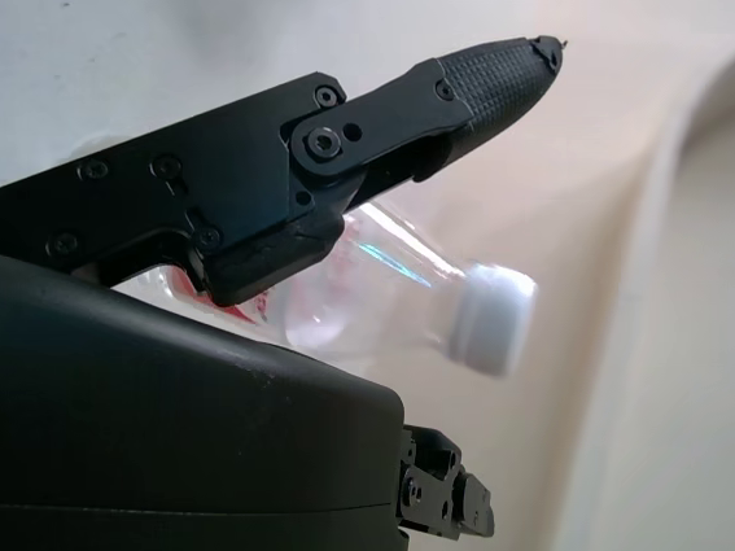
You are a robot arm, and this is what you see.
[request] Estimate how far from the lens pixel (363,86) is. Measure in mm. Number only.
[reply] 378
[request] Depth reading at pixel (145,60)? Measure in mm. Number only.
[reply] 212
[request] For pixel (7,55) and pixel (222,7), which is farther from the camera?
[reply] pixel (222,7)
